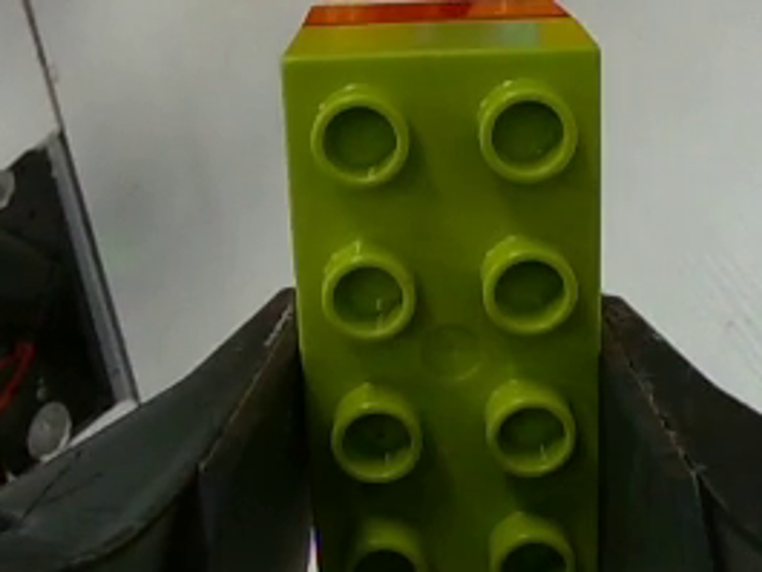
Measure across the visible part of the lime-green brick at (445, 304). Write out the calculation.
True span ≈ 3.1 cm
Opposite edges: (296, 310), (600, 299)
Span in pixels = √((600 − 296)² + (310 − 299)²) = 304 px
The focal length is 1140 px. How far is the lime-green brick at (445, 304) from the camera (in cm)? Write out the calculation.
Distance from the camera = focal length × true span ÷ span in pixels = 1140 × 3.1 ÷ 304 = 11.6 cm
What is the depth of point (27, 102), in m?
0.719
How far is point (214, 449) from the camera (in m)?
0.092
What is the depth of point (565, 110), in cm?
10.8
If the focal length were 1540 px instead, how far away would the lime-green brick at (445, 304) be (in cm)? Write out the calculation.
Distance from the camera = focal length × true span ÷ span in pixels = 1540 × 3.1 ÷ 304 = 15.7 cm
